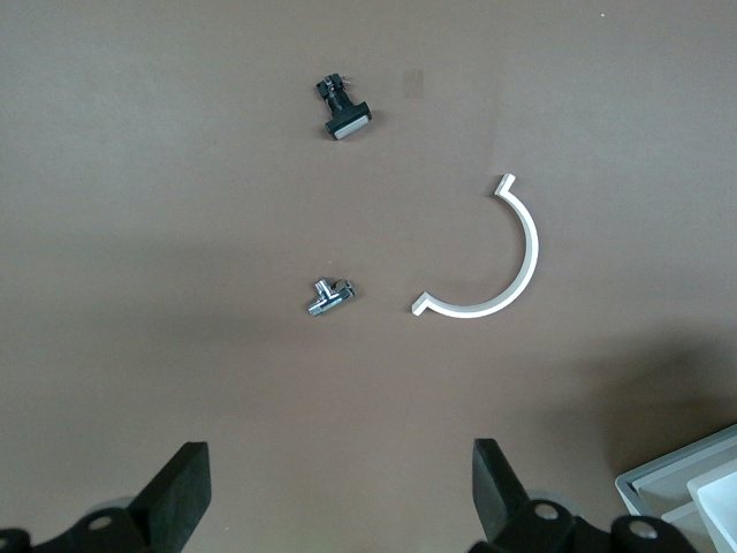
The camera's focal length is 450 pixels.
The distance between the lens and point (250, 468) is 60.5 centimeters.
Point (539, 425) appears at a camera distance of 58.5 centimeters.
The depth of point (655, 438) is 58.6 centimeters.
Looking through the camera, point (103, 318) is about 56.2 centimeters away.
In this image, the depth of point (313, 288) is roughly 54.9 centimeters.
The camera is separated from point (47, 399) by 58.6 centimeters.
